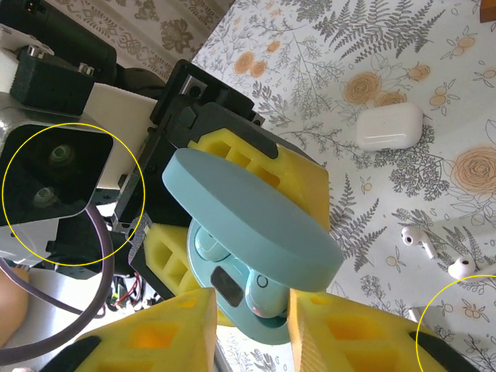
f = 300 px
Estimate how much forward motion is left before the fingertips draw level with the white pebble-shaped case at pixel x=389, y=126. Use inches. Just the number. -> 8.2
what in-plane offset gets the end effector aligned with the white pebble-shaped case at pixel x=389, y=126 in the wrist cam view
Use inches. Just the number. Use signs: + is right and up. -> (5.1, 0.1)
